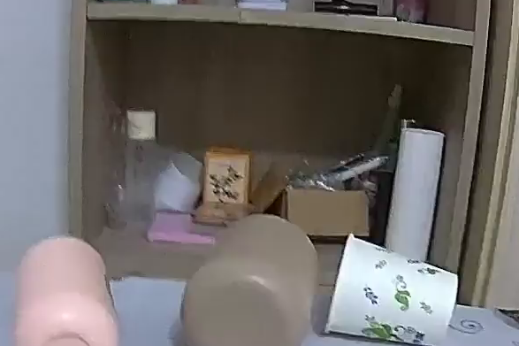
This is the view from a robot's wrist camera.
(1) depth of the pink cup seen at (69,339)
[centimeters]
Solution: 33.9 cm
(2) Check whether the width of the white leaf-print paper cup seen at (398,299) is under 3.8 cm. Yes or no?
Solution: no
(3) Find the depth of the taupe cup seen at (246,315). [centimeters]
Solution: 36.9 cm
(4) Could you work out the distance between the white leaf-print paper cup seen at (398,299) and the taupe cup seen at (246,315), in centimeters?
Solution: 11.4 cm
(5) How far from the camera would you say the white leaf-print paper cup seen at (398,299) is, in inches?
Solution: 16.6 in
